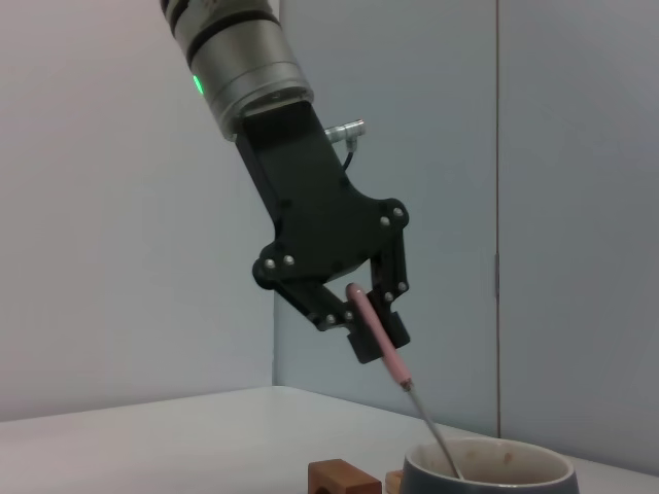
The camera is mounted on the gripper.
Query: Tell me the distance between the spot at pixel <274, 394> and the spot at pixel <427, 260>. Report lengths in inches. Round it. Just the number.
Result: 12
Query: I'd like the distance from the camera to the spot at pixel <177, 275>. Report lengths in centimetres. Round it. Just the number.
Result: 85
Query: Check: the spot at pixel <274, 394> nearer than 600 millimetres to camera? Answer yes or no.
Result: No
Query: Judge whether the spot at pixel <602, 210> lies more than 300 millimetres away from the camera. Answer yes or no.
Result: Yes
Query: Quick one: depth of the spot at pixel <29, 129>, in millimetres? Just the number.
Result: 731
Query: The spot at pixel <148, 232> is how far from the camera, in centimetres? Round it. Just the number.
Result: 82
